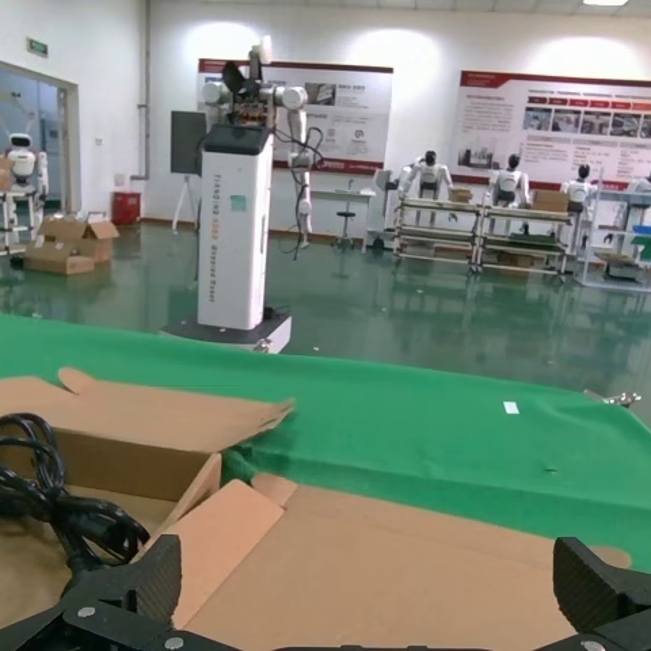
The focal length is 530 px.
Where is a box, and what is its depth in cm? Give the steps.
Pixel: (548, 200)
Endpoints: (535, 199), (567, 203)
Span in pixels = √((567 - 535)² + (203 - 199)²) = 32 px
Physical span ≈ 35.5 cm
Depth = focal length · physical span / span in pixels = 530 · 35.5 / 32 = 588.0 cm
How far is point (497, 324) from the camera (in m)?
4.036
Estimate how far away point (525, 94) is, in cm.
621.9
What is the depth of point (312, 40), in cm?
639.7
